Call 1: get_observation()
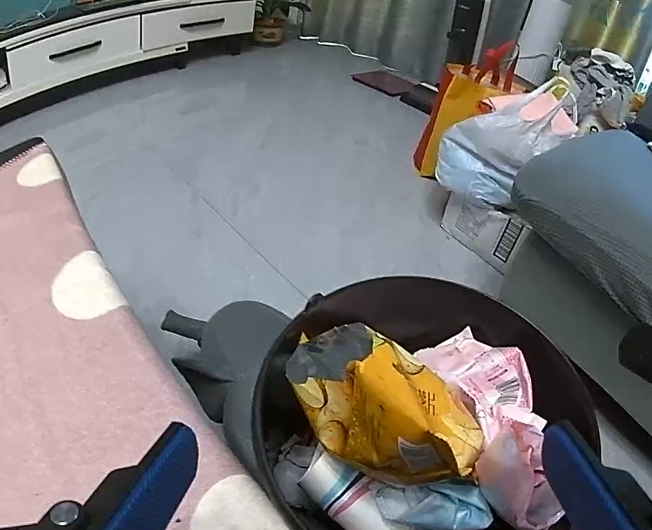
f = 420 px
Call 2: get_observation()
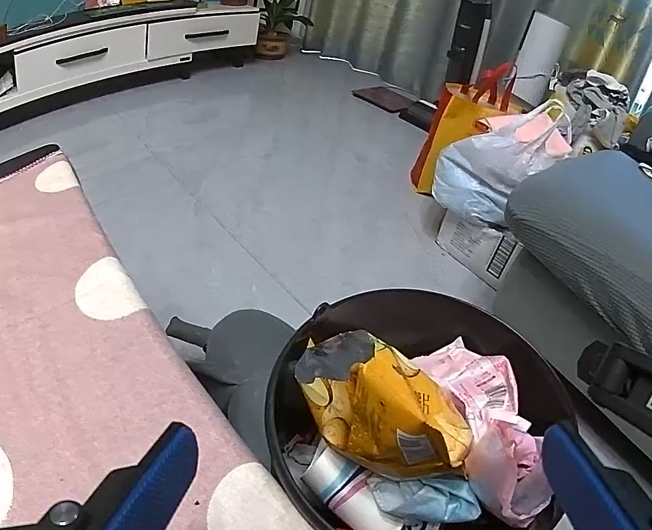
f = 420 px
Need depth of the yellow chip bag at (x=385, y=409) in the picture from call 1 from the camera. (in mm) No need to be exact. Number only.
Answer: 195
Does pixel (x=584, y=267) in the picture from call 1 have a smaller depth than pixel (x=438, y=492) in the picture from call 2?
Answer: No.
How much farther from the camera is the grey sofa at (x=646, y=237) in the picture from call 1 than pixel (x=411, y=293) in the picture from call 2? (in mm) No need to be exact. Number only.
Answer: 155
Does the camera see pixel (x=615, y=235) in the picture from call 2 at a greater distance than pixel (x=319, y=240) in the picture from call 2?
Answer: No.
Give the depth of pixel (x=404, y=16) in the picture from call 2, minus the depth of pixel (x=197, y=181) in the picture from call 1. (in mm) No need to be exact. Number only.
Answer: 894
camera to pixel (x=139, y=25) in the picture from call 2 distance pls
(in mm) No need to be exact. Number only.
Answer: 1510
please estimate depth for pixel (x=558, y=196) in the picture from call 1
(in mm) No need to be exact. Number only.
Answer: 570
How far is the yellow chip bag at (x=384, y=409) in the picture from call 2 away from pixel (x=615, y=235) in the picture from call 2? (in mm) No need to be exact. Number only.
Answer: 550
